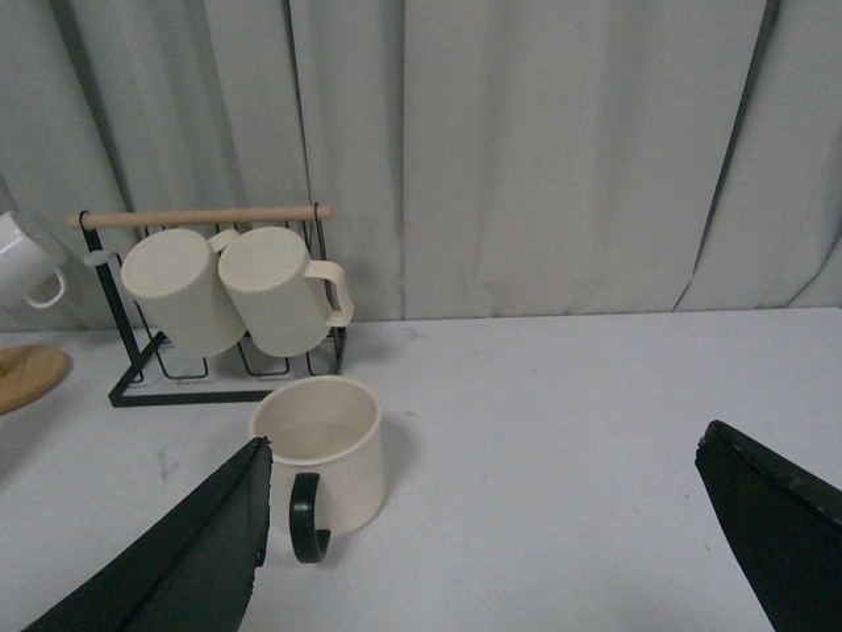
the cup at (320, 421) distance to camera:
0.435m
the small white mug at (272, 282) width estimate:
0.091m
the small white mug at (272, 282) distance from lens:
0.425m
